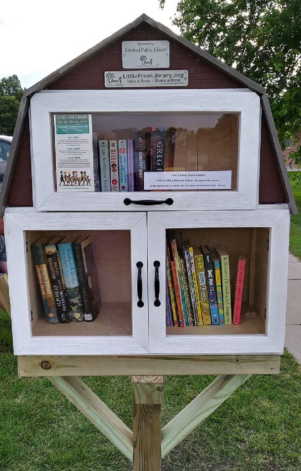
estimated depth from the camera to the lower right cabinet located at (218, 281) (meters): 1.578
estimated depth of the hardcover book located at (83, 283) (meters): 1.593
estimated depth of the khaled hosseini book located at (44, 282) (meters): 1.555
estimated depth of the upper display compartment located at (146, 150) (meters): 1.480
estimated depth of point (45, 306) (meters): 1.568
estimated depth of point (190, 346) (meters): 1.474
